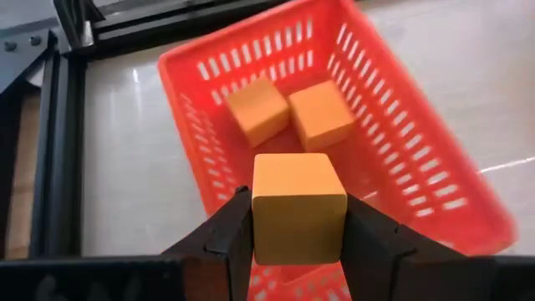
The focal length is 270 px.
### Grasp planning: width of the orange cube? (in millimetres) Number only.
30

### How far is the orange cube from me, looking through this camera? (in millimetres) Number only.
84

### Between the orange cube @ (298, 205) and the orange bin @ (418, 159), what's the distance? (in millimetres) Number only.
90

